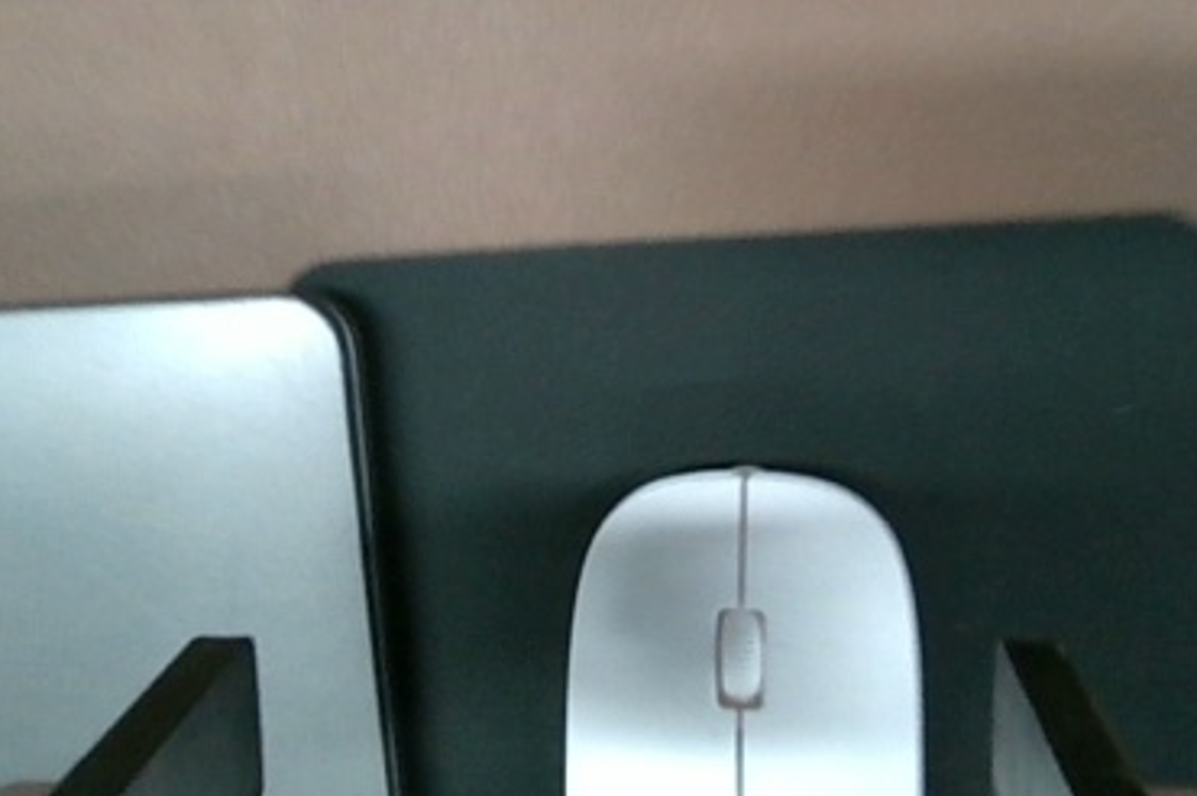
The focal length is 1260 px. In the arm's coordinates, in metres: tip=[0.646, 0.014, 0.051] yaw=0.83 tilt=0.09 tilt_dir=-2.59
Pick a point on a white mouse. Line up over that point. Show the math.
White mouse: pixel (742, 742)
Spot straight below the gripper: (668, 592)
Offset right in the picture ≈ 0.012 m
Offset up in the picture ≈ -0.026 m
Picture right, in the arm's axes = (cos(yaw), sin(yaw)) = (cos(0.83), sin(0.83)) = (0.675, 0.738)
Picture up, in the arm's axes = (-sin(yaw), cos(yaw)) = (-0.738, 0.675)
Move = offset right · picture right + offset up · picture up = 0.012 · (0.675, 0.738) + (-0.026) · (-0.738, 0.675) = (0.027, -0.009) m
Target = tip + move = (0.646, 0.014) + (0.027, -0.009) = (0.673, 0.005) m
Distance to move = √(0.027² + (-0.009)²) = 0.028 m
Lined up to begin with (within 0.02 m)? 0.028 ≥ 0.02, so no
